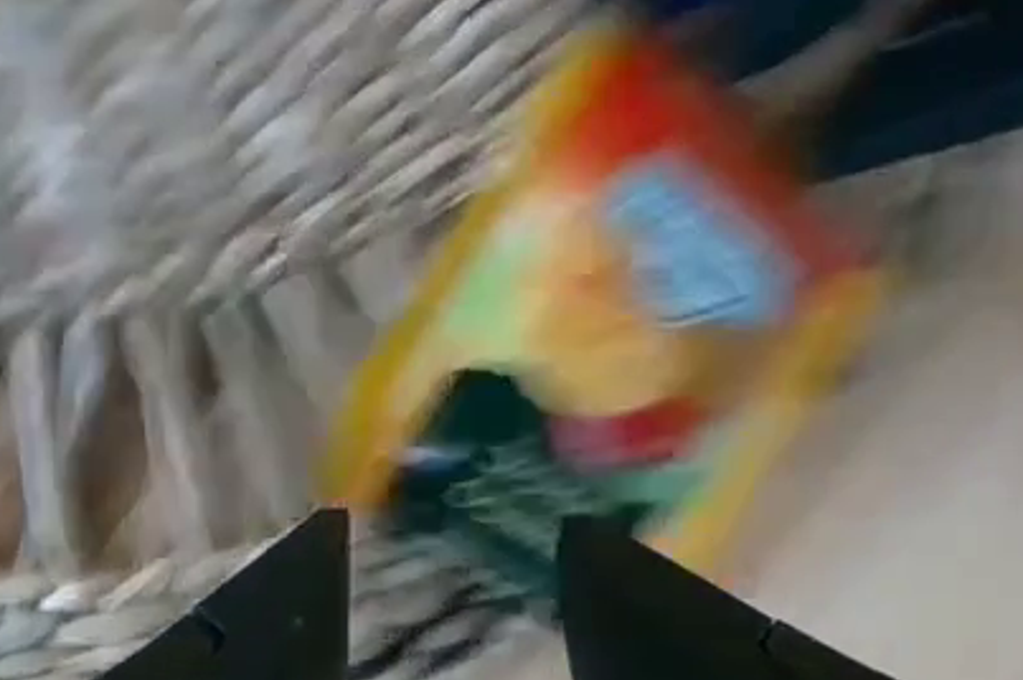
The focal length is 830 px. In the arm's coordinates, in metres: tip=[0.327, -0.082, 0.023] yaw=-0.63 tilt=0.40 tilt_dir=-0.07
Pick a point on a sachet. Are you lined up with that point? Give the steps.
Sachet: pixel (618, 331)
Where the gripper would land: (436, 533)
Offset right in the picture ≈ 0.024 m
Offset up in the picture ≈ 0.030 m
Picture right, in the arm's axes = (cos(yaw), sin(yaw)) = (cos(-0.63), sin(-0.63)) = (0.808, -0.589)
Picture up, in the arm's axes = (-sin(yaw), cos(yaw)) = (0.589, 0.808)
Move = offset right × picture right + offset up × picture up = 0.024 × (0.808, -0.589) + 0.030 × (0.589, 0.808) = (0.037, 0.010) m
Target = tip + move = (0.327, -0.082) + (0.037, 0.010) = (0.364, -0.072) m
Distance to move = √(0.037² + 0.010²) = 0.038 m
Lined up (within 0.02 m)? 0.038 ≥ 0.02, so no
